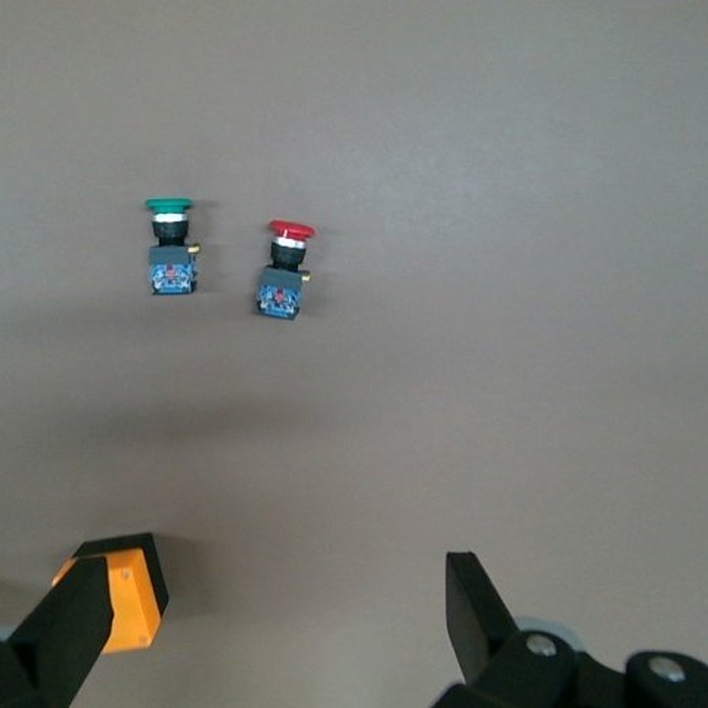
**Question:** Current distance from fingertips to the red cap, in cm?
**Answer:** ~33.8 centimeters

